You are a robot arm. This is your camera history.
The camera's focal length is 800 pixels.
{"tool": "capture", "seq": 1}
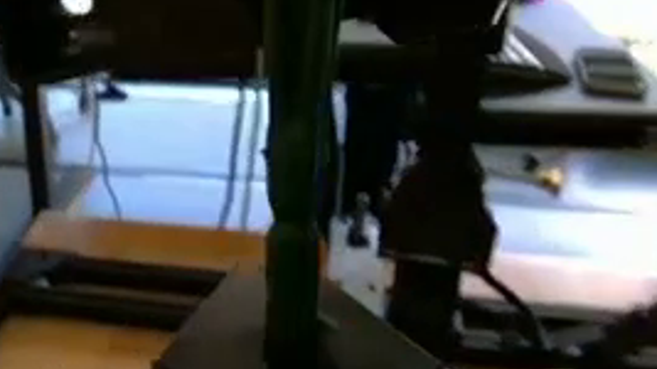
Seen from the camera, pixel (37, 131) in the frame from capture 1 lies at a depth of 92.7 inches.
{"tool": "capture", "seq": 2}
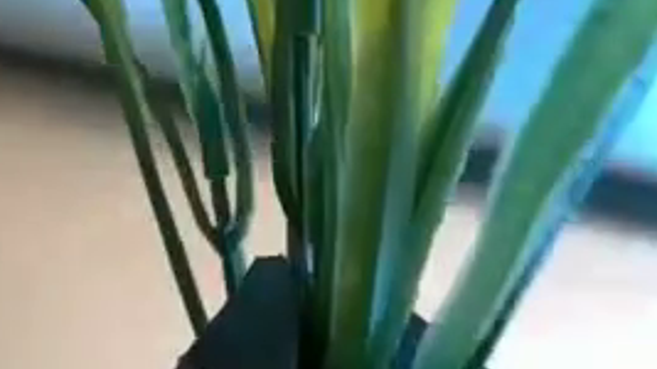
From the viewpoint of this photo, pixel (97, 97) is 10.3 inches away.
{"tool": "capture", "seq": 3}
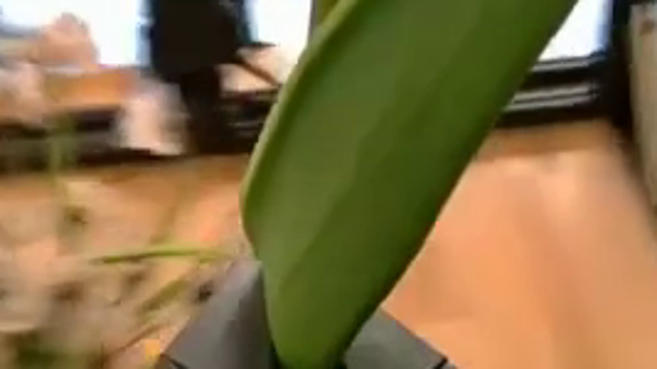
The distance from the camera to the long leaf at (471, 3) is 2.9 inches.
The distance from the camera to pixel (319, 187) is 3.2 inches.
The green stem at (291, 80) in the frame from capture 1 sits 3.2 inches from the camera.
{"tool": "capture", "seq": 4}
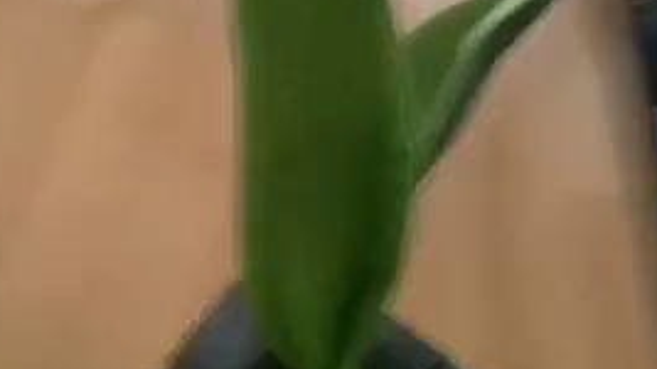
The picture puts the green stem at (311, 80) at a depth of 3.4 inches.
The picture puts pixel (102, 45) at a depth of 19.6 inches.
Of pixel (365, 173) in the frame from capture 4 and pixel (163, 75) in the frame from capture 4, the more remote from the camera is pixel (163, 75) in the frame from capture 4.
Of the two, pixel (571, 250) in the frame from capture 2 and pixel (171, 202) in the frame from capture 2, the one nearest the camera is pixel (171, 202) in the frame from capture 2.
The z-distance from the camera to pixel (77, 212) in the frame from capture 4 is 16.2 inches.
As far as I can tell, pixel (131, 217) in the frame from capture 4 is 16.4 inches from the camera.
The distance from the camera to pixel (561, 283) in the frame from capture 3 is 23.7 inches.
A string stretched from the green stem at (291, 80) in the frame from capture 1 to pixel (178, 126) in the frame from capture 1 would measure 121.6 inches.
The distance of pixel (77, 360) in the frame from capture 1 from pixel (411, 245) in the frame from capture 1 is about 11.5 inches.
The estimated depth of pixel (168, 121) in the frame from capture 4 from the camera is 18.2 inches.
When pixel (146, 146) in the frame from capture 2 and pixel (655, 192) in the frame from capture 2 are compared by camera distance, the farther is pixel (655, 192) in the frame from capture 2.
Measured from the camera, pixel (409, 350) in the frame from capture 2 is 3.2 inches away.
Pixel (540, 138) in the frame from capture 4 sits 19.4 inches from the camera.
